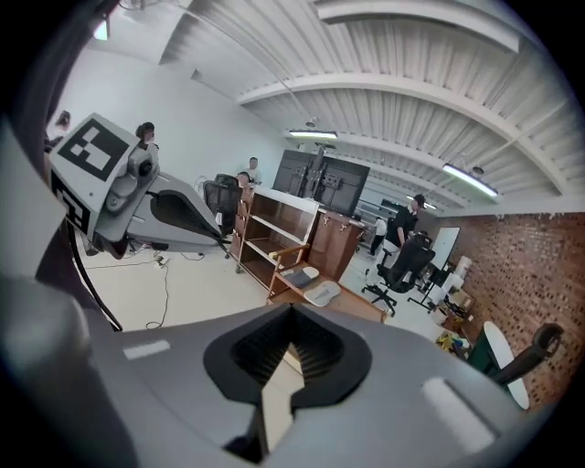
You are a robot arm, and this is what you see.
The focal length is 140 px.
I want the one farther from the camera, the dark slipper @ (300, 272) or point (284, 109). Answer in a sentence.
Of the pair the dark slipper @ (300, 272) and point (284, 109), the one farther out is point (284, 109).
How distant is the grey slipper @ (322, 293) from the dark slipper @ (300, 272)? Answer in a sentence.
The distance separating the dark slipper @ (300, 272) and the grey slipper @ (322, 293) is roughly 20 cm.
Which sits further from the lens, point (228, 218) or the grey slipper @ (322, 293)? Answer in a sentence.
Checking the grey slipper @ (322, 293) against point (228, 218), the farther from the camera turns out to be point (228, 218).
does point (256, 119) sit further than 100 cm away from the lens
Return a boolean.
true
